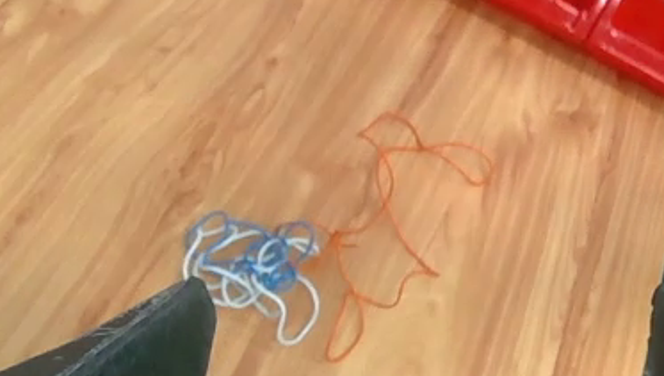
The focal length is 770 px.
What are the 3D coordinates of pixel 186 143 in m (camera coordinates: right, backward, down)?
(-0.105, -0.585, -0.032)

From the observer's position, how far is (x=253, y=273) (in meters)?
0.539

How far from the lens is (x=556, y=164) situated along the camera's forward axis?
649mm

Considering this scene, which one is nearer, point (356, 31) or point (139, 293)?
point (139, 293)

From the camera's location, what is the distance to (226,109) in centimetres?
60.9

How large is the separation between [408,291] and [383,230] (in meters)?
0.051

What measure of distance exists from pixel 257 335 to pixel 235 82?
8.29 inches

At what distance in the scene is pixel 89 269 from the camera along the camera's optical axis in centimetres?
51.9

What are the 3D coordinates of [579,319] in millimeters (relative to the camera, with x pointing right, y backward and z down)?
(191, -572, 102)

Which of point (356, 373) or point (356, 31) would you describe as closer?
point (356, 373)

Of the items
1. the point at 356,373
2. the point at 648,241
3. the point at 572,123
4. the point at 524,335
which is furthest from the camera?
the point at 572,123

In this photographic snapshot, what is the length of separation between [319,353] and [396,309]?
0.066m

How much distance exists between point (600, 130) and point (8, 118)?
482mm

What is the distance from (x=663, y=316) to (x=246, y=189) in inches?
17.97

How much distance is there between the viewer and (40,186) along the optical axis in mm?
544

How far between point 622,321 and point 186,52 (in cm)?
40.3

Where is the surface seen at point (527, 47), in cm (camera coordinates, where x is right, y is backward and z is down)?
(18.6, -71.8, -13.3)

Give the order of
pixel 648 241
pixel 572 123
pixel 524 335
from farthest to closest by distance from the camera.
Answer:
1. pixel 572 123
2. pixel 648 241
3. pixel 524 335

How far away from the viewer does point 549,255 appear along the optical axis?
0.598m

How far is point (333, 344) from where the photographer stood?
1.718ft

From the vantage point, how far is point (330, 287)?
0.546 meters

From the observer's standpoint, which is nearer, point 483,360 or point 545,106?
point 483,360

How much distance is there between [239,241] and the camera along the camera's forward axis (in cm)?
55.1
